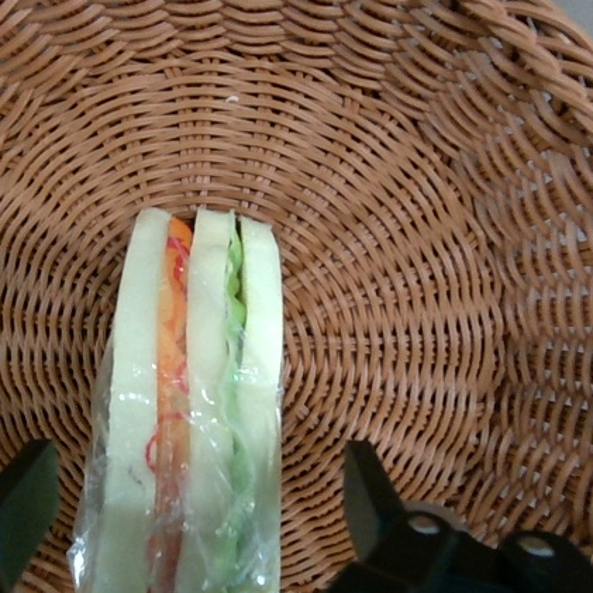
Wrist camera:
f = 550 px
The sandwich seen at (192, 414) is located 1 inch from the end effector's fingertips.
